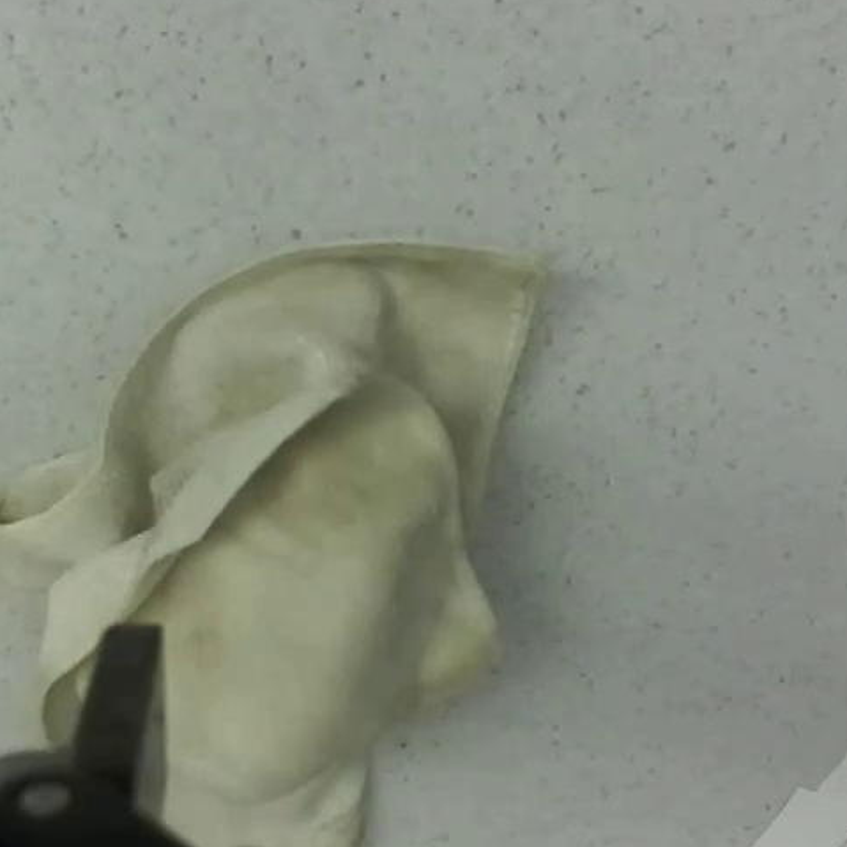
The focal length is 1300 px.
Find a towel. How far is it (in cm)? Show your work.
Position in the image: (255, 518)
Edge pixels: (123, 382), (498, 651)
Apparent span = sqrt((498 - 123)**2 + (651 - 382)**2) = 462 px
True span ~ 13.7 cm
Distance = focal length * true span / apparent span = 1300 * 13.7 / 462 = 38.5 cm
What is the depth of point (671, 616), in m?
0.432
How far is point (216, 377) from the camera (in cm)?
36.9
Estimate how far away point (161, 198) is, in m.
0.362
